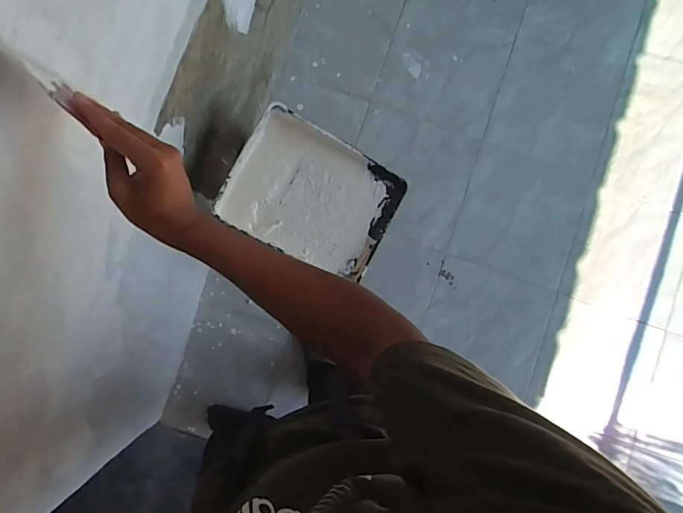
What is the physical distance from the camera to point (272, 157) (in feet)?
3.222

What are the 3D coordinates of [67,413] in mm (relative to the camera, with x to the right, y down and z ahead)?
(-469, 268, 770)

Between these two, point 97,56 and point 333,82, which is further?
point 333,82

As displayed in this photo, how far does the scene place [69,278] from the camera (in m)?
0.638

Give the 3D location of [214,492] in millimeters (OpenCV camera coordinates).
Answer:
(-159, 294, 560)

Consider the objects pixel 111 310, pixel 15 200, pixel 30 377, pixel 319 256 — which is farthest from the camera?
pixel 319 256

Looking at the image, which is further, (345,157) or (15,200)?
(345,157)

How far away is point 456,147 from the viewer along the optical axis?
4.805 feet

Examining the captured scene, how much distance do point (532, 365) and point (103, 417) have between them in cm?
123.0

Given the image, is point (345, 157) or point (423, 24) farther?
point (423, 24)

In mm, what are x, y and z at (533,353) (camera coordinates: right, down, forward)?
(625, 316, 1462)

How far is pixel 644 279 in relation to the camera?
1.406 meters

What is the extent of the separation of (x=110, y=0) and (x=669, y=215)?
1.575 m

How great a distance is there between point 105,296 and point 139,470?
88.9cm

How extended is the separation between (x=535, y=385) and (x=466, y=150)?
0.793m

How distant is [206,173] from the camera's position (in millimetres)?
1090

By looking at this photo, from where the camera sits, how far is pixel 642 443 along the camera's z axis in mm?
1430

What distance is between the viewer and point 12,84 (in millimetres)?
425

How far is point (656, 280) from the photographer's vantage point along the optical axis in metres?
1.423

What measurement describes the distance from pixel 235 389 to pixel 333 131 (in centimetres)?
87.4

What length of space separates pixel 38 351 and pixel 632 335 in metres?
1.497

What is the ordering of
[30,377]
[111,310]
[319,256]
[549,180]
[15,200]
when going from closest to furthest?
1. [15,200]
2. [30,377]
3. [111,310]
4. [319,256]
5. [549,180]

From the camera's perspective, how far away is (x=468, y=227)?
148.2 cm
